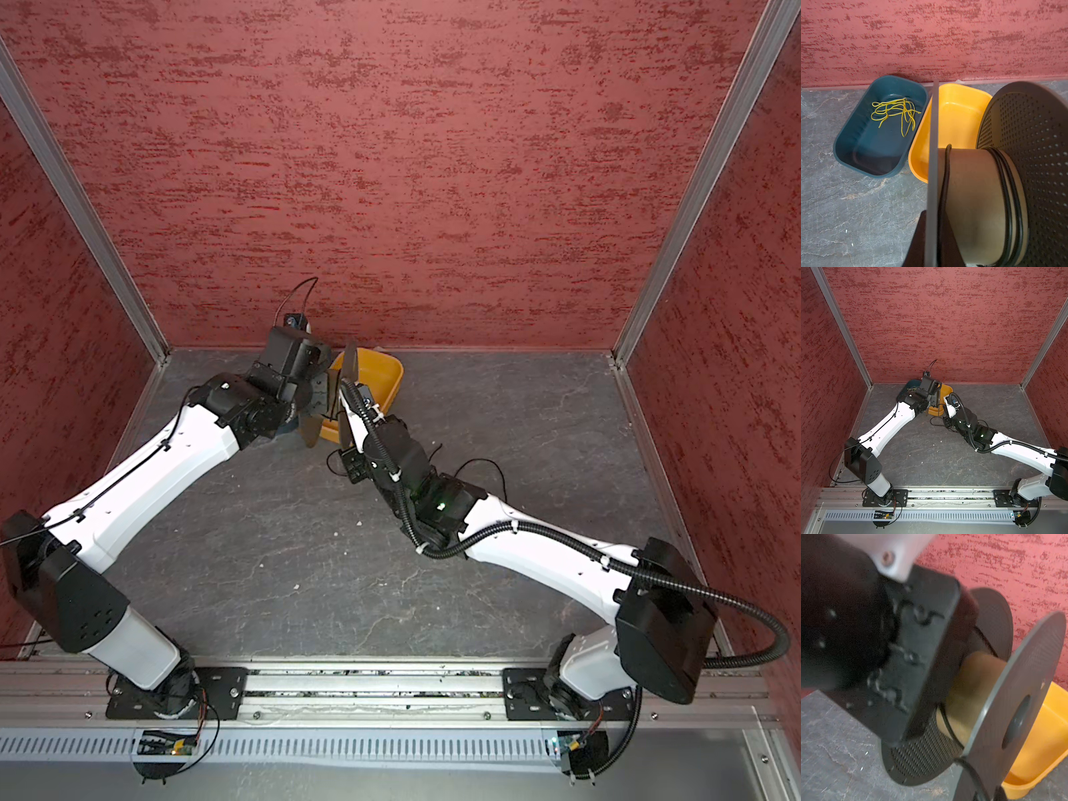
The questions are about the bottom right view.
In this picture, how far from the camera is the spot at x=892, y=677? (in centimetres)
Approximately 10 centimetres
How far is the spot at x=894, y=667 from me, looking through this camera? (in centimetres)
Approximately 10 centimetres
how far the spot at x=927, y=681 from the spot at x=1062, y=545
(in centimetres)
Approximately 44 centimetres
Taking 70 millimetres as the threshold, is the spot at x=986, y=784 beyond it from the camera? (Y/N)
Y
